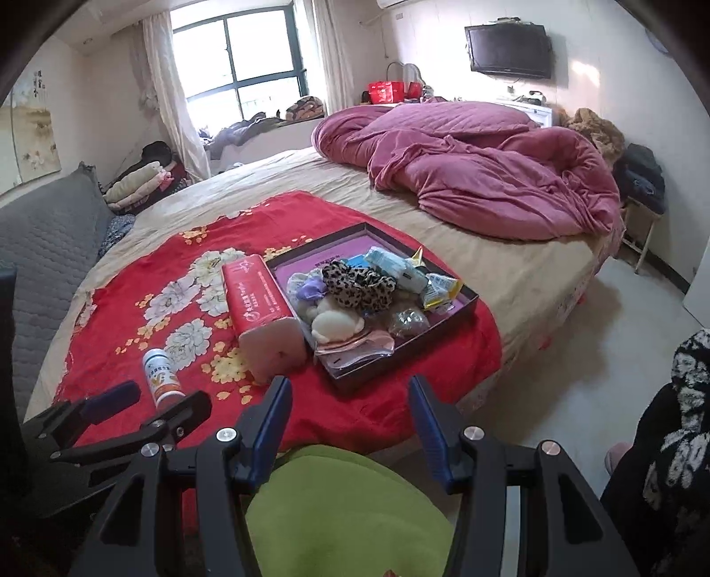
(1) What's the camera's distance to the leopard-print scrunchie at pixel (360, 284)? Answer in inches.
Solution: 12.7 inches
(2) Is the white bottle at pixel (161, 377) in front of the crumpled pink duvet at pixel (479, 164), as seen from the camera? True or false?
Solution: True
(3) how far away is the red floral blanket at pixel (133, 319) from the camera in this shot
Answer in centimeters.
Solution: 48.2 centimeters
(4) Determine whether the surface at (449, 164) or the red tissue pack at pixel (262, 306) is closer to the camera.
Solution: The red tissue pack at pixel (262, 306)
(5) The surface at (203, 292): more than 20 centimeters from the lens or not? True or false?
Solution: True
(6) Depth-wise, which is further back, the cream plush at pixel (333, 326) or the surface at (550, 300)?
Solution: The surface at (550, 300)
